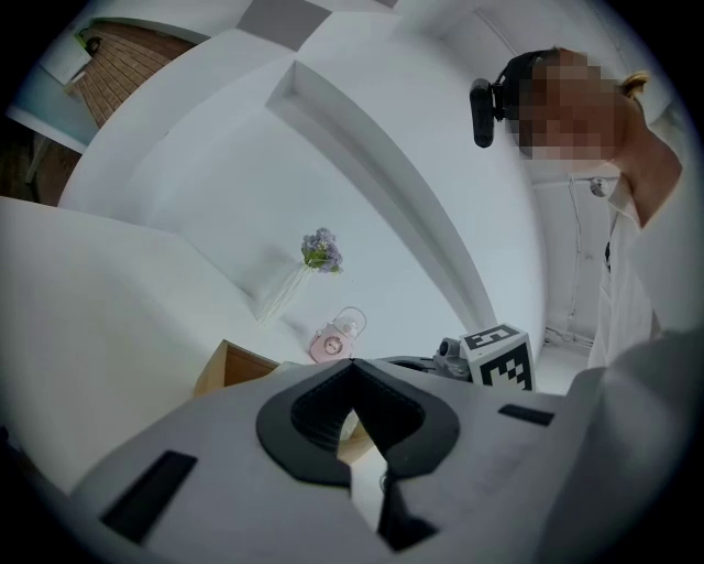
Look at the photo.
Say how far the surface at column 474, row 343 is from the surface at column 466, row 327. Report lengths in inches. Number only.
45.3

For my depth test, please say which of the surface at column 287, row 387 and the surface at column 466, row 327 is the farther object.
surface at column 466, row 327

Can you measure the surface at column 403, row 289 to the surface at column 251, row 393 in inches? Number only.
29.6

Which is farther from the spot the photo was taken from, the surface at column 403, row 289 or the surface at column 251, row 393?
surface at column 403, row 289

Distance from camera: which is greater, the surface at column 481, row 230 or the surface at column 474, row 343?
surface at column 481, row 230

Distance from the surface at column 240, row 373 to the surface at column 481, row 230 in inches? Number only.
40.3

I'd like the distance from the camera to the surface at column 240, row 373. Report lengths in inches. Number only.
6.4

